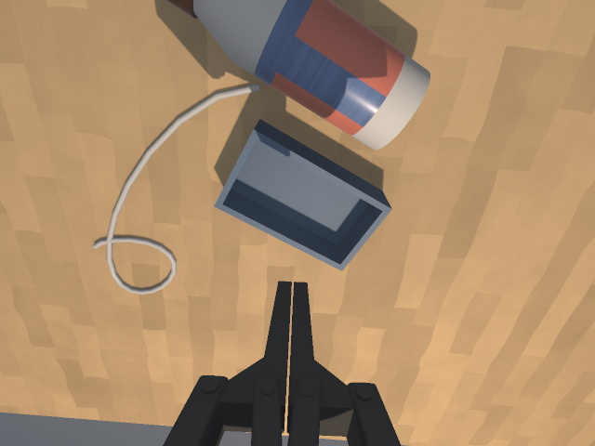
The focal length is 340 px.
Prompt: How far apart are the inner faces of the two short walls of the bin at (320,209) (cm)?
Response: ~8 centimetres

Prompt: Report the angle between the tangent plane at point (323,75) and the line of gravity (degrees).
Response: ~78°

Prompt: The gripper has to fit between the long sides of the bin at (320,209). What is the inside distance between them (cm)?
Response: ~4 centimetres

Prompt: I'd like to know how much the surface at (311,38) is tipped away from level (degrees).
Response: ~14°

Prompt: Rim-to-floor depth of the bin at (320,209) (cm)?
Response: ~2 centimetres

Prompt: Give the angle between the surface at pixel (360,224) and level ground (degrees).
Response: ~89°

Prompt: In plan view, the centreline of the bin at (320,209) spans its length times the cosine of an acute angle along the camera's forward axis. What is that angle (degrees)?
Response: ~62°

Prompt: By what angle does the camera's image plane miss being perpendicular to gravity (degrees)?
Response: ~28°

